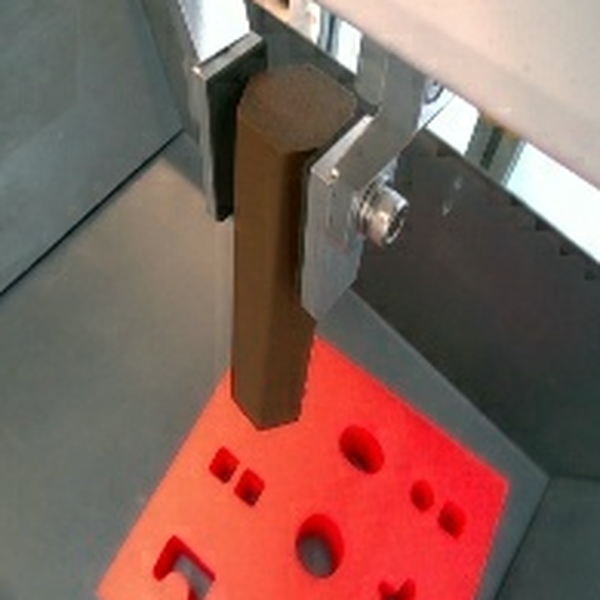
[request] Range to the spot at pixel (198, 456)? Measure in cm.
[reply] The spot at pixel (198, 456) has a depth from the camera of 37.7 centimeters.
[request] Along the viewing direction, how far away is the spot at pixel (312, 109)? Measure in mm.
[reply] From the viewpoint of this photo, the spot at pixel (312, 109) is 130 millimeters away.
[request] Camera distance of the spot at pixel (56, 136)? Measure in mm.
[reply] Measured from the camera, the spot at pixel (56, 136) is 506 millimeters away.
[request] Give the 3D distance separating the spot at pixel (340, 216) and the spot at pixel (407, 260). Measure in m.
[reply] The estimated distance from the spot at pixel (407, 260) to the spot at pixel (340, 216) is 0.362 meters.
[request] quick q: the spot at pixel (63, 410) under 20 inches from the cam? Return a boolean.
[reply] True
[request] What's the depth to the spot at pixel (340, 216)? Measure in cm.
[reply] The spot at pixel (340, 216) is at a depth of 11.6 centimeters.
